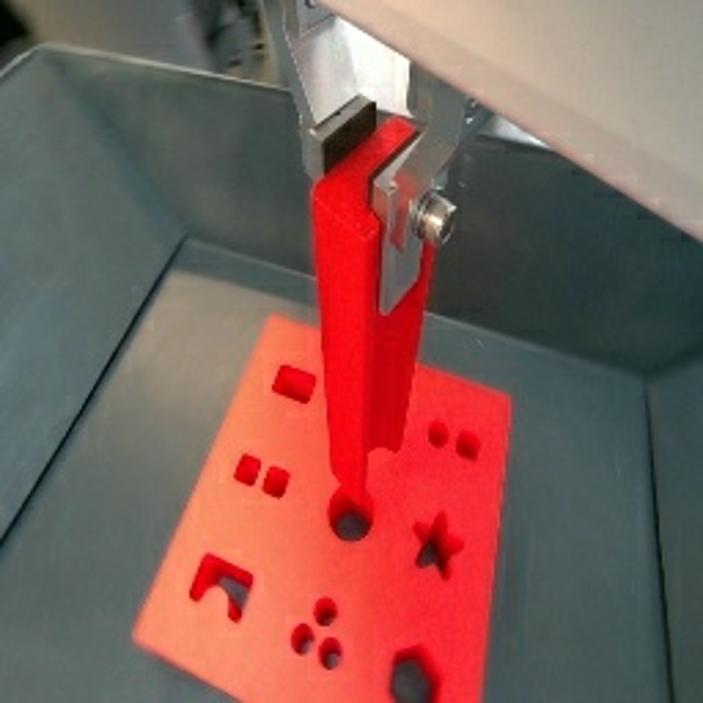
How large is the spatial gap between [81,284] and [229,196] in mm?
169

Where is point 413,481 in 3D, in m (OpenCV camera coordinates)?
(0.055, 0.077, 0.336)

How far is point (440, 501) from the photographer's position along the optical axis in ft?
1.078

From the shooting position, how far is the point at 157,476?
1.293 feet

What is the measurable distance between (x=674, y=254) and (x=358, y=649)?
35.8 cm

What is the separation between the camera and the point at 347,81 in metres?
0.120

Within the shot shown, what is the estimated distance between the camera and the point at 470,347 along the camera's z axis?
17.89 inches

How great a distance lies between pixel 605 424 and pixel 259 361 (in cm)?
33.4

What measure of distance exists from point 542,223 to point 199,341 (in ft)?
1.168

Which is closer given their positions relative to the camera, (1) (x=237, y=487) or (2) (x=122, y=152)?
(1) (x=237, y=487)

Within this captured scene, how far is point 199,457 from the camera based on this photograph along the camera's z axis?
1.321 feet

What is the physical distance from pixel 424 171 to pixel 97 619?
0.373m

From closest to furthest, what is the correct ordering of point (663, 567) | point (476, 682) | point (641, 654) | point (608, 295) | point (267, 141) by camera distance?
point (476, 682) < point (641, 654) < point (663, 567) < point (608, 295) < point (267, 141)

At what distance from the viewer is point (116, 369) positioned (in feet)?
1.471

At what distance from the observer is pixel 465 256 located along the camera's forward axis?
0.432 meters

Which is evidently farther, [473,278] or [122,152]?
[122,152]

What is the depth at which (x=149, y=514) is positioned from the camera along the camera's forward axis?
37.8 centimetres

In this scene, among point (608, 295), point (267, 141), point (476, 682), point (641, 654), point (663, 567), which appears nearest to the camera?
point (476, 682)

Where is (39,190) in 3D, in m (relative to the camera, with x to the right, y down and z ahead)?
(-0.307, -0.122, 0.428)

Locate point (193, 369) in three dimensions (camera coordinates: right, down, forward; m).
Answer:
(-0.157, 0.014, 0.447)

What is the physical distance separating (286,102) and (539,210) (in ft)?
0.824

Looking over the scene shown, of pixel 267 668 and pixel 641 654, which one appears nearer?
pixel 267 668

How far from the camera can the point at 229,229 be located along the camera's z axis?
508 millimetres
